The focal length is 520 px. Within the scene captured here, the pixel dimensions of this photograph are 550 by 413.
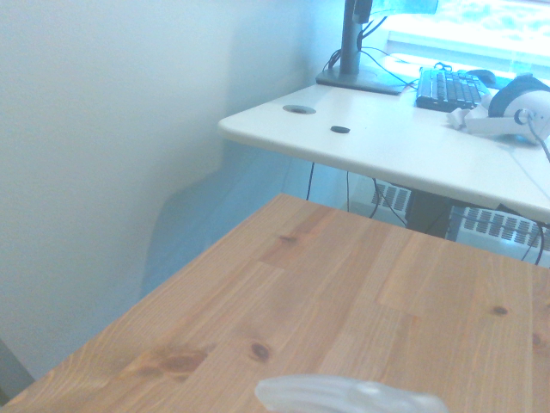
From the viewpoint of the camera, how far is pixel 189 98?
1004mm

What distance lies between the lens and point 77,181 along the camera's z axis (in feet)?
2.62

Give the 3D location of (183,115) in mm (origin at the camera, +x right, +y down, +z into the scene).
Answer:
(-172, -187, 1004)

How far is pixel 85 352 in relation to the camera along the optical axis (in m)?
0.40

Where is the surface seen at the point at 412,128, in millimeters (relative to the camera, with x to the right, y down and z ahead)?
(306, -183, 1137)

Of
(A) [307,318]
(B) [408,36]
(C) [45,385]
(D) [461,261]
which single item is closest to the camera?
(C) [45,385]

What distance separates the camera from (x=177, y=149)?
102.1 cm

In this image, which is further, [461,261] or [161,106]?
[161,106]

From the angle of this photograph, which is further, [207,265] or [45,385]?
[207,265]

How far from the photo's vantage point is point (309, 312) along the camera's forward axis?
476 millimetres

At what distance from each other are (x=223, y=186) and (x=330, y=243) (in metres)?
0.67

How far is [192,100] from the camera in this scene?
1.02 meters

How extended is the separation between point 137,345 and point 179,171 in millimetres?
668

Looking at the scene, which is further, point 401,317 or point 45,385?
point 401,317

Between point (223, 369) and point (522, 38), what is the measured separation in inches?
83.44

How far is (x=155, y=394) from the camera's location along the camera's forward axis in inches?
14.50

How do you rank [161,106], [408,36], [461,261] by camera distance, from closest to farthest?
[461,261] < [161,106] < [408,36]

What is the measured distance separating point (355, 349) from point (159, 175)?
65.0 cm

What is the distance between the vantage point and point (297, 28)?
1.36 metres

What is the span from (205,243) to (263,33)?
0.51m

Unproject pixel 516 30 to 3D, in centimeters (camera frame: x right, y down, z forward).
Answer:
(96.3, -71.9, 206.7)

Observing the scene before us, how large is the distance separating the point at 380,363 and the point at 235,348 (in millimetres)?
118

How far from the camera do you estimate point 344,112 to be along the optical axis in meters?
1.21
